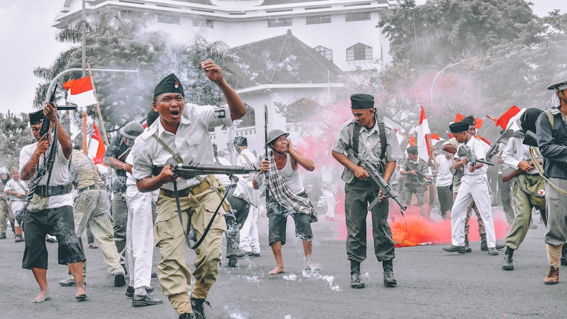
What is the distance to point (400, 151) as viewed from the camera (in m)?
7.29

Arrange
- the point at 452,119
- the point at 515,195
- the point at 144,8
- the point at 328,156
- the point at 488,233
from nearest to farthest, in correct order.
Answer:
1. the point at 515,195
2. the point at 488,233
3. the point at 328,156
4. the point at 452,119
5. the point at 144,8

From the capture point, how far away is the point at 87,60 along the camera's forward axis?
3112 cm

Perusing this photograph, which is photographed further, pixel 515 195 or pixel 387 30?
pixel 387 30

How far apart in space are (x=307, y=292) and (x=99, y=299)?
220 cm

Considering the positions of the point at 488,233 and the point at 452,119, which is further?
the point at 452,119

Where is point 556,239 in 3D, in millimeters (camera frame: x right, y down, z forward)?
(2707, 793, 6676)

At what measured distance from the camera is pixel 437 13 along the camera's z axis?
40.3 metres

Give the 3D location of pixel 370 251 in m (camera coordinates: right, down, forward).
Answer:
(1.42, 1.51, 10.98)

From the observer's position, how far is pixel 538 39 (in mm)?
33500

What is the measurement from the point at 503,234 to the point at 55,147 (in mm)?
8947

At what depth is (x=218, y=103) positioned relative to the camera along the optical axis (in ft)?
83.1

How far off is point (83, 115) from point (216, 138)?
803 inches

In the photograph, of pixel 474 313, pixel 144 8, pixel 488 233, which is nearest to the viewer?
pixel 474 313

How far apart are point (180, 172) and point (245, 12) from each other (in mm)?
52212

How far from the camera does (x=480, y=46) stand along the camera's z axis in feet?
128

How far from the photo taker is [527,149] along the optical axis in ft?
27.0

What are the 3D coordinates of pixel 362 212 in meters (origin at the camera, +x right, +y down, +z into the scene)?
(0.86, 0.58, 7.35)

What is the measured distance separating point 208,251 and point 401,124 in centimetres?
2558

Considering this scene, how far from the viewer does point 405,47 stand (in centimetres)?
4162

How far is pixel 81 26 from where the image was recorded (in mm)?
29125

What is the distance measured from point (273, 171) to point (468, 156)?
9.93 feet

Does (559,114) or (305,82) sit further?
(305,82)
